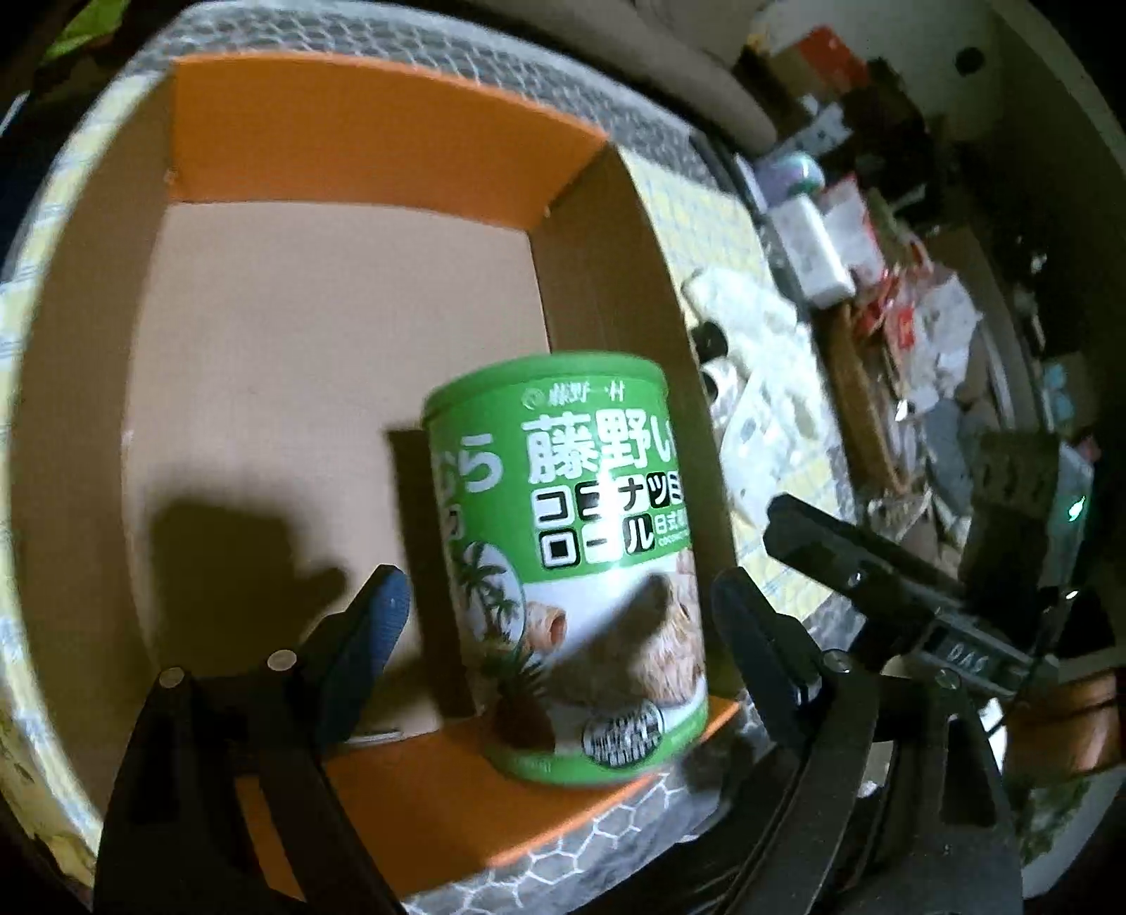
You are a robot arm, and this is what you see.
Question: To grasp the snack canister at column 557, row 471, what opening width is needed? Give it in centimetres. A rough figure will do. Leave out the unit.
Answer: 8

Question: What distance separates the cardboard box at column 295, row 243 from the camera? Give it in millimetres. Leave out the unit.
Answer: 173

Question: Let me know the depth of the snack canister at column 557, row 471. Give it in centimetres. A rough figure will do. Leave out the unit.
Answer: 13

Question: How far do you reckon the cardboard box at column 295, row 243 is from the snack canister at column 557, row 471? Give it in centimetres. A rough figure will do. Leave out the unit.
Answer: 18

